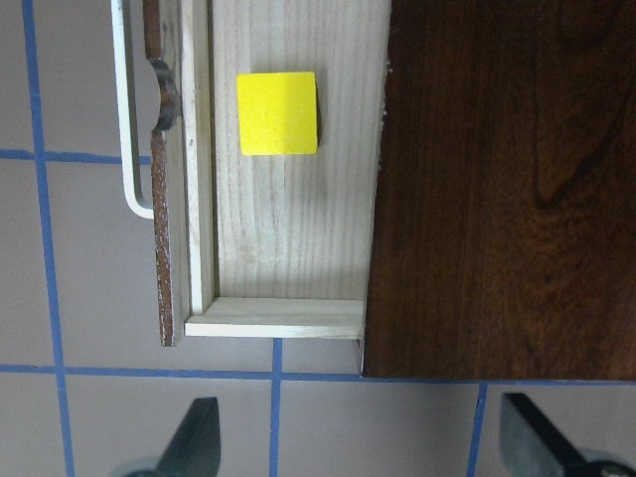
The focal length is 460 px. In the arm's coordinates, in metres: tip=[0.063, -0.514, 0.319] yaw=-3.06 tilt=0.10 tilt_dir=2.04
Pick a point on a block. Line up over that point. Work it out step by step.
Block: at (276, 101)
Spot straight below the gripper: (328, 260)
Offset right in the picture ≈ -0.033 m
Offset up in the picture ≈ 0.116 m
Picture right, in the arm's axes = (cos(yaw), sin(yaw)) = (cos(-3.06), sin(-3.06)) = (-0.997, -0.082)
Picture up, in the arm's axes = (-sin(yaw), cos(yaw)) = (0.082, -0.997)
Move = offset right × picture right + offset up × picture up = -0.033 × (-0.997, -0.082) + 0.116 × (0.082, -0.997) = (0.042, -0.113) m
Goal = tip + move = (0.063, -0.514) + (0.042, -0.113) = (0.105, -0.627) m
Distance to move = √(0.042² + (-0.113)²) = 0.121 m
Already lined up (within 0.02 m)? 0.121 ≥ 0.02, so no
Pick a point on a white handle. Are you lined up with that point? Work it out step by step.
White handle: at (140, 206)
Spot straight below the gripper: (328, 260)
Offset right in the picture ≈ -0.132 m
Offset up in the picture ≈ 0.051 m
Picture right, in the arm's axes = (cos(yaw), sin(yaw)) = (cos(-3.06), sin(-3.06)) = (-0.997, -0.082)
Picture up, in the arm's axes = (-sin(yaw), cos(yaw)) = (0.082, -0.997)
Move = offset right × picture right + offset up × picture up = -0.132 × (-0.997, -0.082) + 0.051 × (0.082, -0.997) = (0.136, -0.040) m
Goal = tip + move = (0.063, -0.514) + (0.136, -0.040) = (0.199, -0.554) m
Distance to move = √(0.136² + (-0.040)²) = 0.142 m
Lined up (within 0.02 m)? 0.142 ≥ 0.02, so no
